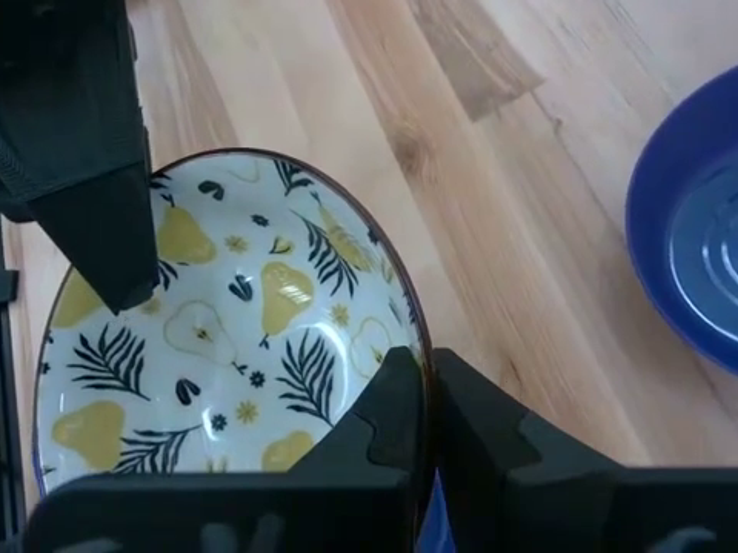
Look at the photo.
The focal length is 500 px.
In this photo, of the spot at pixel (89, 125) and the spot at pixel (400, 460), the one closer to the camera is the spot at pixel (400, 460).
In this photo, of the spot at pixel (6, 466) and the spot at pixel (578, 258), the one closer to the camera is the spot at pixel (578, 258).
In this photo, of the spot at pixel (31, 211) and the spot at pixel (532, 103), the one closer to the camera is the spot at pixel (31, 211).
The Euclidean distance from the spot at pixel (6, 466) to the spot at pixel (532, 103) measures 39.6 centimeters.
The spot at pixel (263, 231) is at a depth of 14.4 centimeters.
